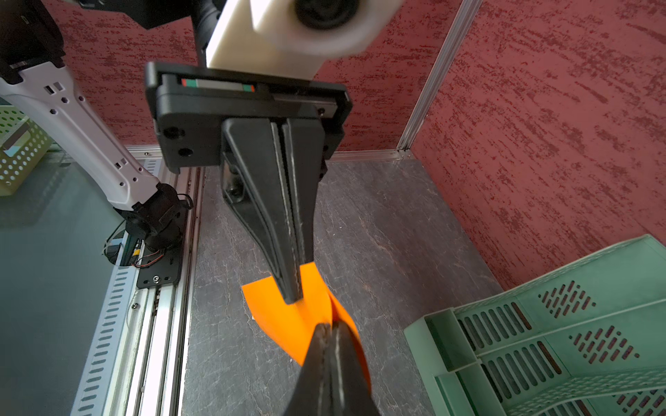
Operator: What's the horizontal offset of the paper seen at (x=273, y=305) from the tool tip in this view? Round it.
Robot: 3 cm to the left.
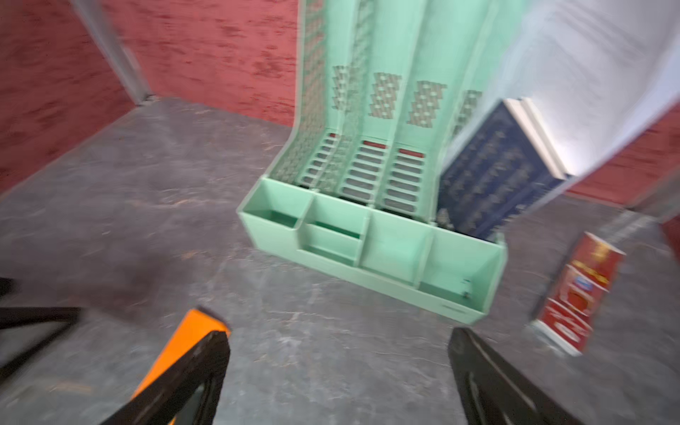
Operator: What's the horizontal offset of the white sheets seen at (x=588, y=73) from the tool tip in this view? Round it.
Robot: 23 cm to the right.
